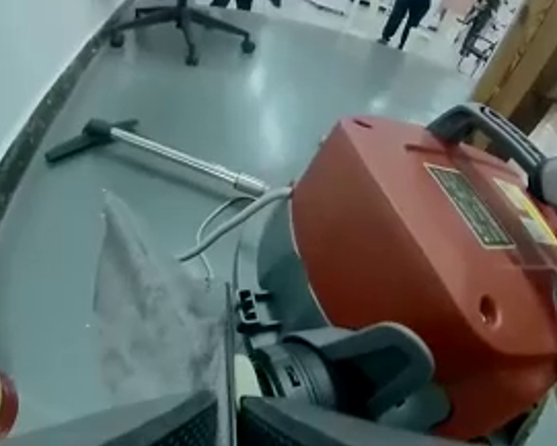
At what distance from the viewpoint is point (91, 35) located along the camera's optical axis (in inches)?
38.97

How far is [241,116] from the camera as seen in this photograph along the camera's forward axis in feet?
3.327

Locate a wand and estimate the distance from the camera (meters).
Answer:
(167,157), 0.681 meters

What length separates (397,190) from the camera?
141 mm

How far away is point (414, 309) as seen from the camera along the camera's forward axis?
0.120 meters

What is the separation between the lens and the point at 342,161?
163 mm

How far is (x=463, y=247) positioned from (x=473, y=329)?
0.040 metres

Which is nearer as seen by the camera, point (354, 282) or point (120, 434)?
point (120, 434)

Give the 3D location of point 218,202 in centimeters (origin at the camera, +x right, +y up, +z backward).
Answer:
(-13.6, 4.9, -70.4)

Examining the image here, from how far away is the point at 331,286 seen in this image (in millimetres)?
156

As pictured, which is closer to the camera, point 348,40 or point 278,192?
point 278,192

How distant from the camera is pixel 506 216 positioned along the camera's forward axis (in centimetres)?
18.0

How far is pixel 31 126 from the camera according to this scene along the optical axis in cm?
60.1

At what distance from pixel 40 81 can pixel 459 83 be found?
125.29 inches

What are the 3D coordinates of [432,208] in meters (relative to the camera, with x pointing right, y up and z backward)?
(0.073, 0.007, -0.143)

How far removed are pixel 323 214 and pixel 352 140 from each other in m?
0.042

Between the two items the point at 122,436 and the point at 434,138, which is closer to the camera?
the point at 122,436

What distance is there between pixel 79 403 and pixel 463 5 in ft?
19.547
